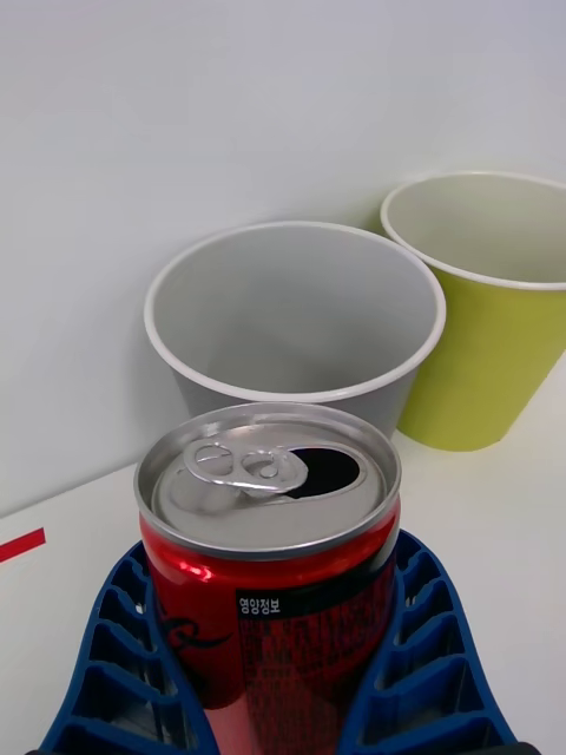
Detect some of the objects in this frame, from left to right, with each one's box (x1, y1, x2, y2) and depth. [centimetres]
gray paper cup: [144, 222, 446, 435], 42.6 cm
green paper cup: [381, 172, 566, 451], 48.9 cm

